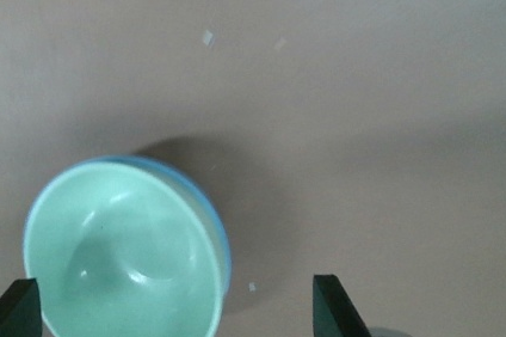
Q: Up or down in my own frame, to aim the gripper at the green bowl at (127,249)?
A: down
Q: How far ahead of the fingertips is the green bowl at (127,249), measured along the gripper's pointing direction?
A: 16 centimetres
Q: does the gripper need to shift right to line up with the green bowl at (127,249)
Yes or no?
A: no
